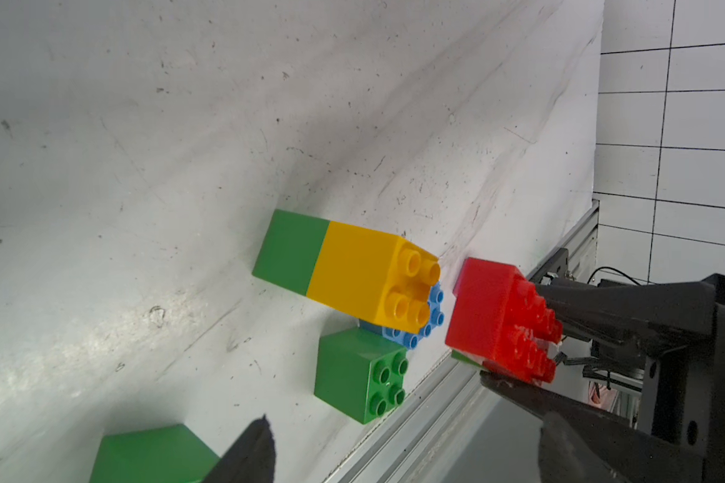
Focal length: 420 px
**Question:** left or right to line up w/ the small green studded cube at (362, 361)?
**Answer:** left

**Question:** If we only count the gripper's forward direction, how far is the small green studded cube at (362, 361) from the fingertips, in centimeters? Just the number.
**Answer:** 9.7

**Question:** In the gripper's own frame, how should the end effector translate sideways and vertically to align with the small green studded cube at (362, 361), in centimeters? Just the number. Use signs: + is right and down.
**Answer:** (-1.3, 8.2)

